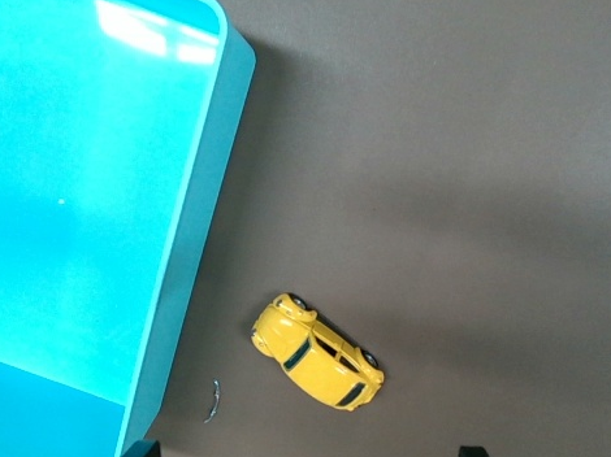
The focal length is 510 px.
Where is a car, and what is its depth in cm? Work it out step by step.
Pixel: (339, 374)
Edge pixels: (263, 313), (371, 398)
Apparent size = sqrt((371 - 263)**2 + (398 - 313)**2) = 137 px
Actual size ~ 10.6 cm
Distance from the camera = focal length * actual size / apparent size = 510 * 10.6 / 137 = 39.5 cm
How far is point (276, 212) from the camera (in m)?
0.372
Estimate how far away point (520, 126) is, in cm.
34.2
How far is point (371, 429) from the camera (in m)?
0.424
